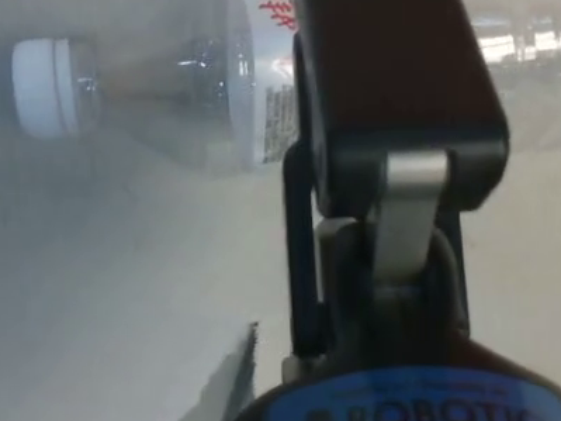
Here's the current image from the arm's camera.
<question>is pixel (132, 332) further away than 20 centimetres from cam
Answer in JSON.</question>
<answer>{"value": true}</answer>
